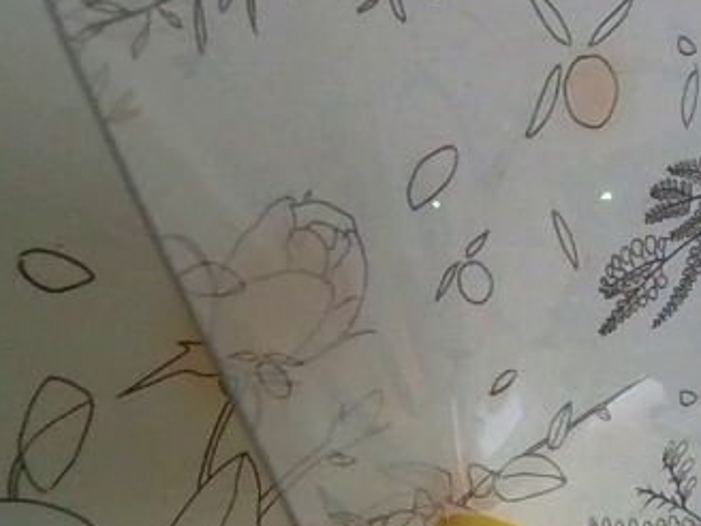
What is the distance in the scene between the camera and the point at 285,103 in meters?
0.082

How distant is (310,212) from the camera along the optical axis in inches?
3.35

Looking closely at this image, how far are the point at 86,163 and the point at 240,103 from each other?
0.015 metres

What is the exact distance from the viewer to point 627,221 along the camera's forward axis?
0.107 metres

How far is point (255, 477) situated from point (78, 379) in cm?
2.1

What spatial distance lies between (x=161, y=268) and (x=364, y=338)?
23 millimetres

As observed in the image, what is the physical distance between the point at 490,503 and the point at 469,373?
0.70 inches

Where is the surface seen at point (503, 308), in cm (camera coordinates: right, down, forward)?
(1.8, 0.6, 9.9)

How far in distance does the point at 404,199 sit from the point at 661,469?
61mm

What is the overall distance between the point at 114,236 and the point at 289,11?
27 mm

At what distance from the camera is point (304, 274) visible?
0.281ft

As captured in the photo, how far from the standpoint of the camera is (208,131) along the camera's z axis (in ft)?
0.258

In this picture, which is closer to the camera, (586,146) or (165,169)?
(165,169)

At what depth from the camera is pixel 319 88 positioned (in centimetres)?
8.3

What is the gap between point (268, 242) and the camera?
3.28 inches

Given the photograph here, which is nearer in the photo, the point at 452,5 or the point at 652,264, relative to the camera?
the point at 452,5

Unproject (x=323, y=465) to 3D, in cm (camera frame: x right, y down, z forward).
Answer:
(-0.3, 2.2, 9.0)

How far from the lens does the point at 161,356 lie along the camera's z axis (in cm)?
8.0

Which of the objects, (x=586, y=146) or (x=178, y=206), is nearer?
(x=178, y=206)

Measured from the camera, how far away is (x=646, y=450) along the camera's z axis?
116 mm

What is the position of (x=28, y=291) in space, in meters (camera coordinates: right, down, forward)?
(-0.027, 0.002, 0.074)
